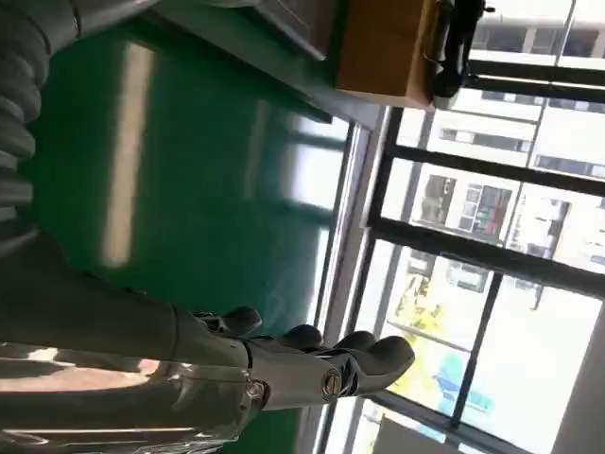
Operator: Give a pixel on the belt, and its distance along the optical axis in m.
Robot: x=189, y=188, 0.49 m
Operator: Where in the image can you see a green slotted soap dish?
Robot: I can't spot any green slotted soap dish.
